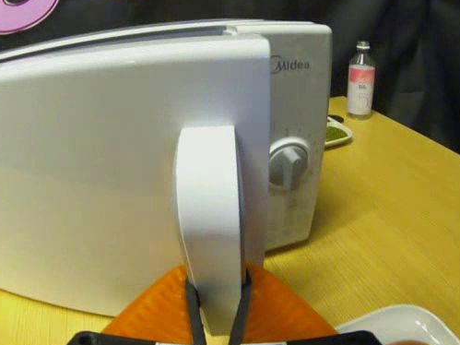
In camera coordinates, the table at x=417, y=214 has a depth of 305 mm.
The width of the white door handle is 20 mm.
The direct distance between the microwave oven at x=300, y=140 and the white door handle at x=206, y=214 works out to 137 mm.
